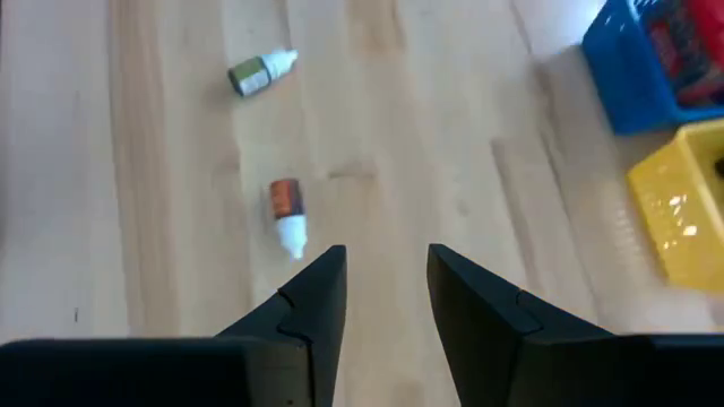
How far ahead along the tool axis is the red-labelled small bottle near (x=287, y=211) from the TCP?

approximately 10.7 cm

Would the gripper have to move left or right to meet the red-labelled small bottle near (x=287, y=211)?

left

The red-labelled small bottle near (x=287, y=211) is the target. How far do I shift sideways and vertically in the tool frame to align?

left: 5.4 cm, down: 2.7 cm

